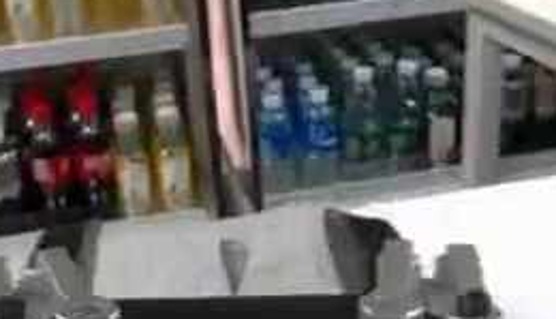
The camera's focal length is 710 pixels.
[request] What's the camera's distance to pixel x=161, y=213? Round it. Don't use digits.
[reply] One hundred twenty-four centimetres.
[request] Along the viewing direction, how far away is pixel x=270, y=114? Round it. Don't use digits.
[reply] One hundred twenty-two centimetres.
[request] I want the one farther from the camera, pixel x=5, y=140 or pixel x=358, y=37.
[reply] Pixel x=358, y=37.
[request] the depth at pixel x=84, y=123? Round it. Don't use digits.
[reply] One hundred fifteen centimetres.
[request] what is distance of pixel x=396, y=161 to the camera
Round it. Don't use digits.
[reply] One hundred thirty-two centimetres.
